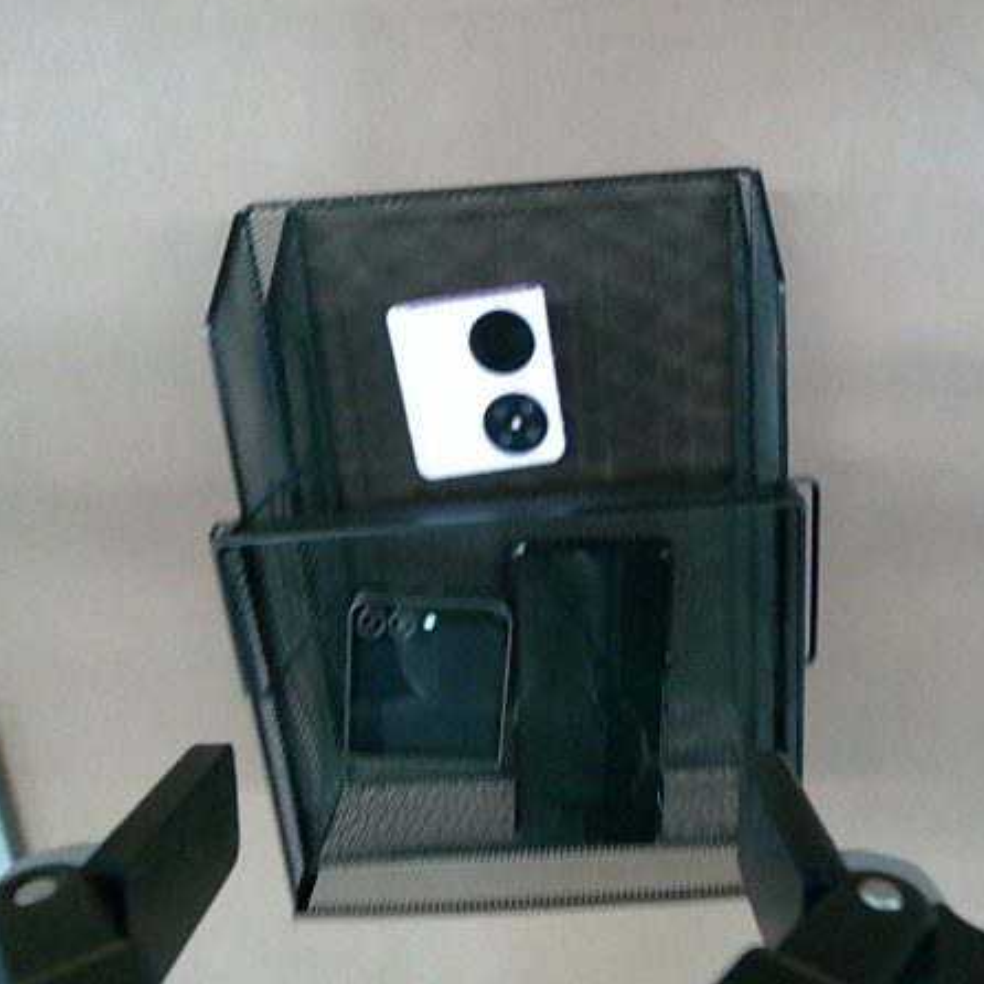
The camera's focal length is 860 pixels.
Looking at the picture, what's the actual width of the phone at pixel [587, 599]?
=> The real-world width of the phone at pixel [587, 599] is close to 67mm.
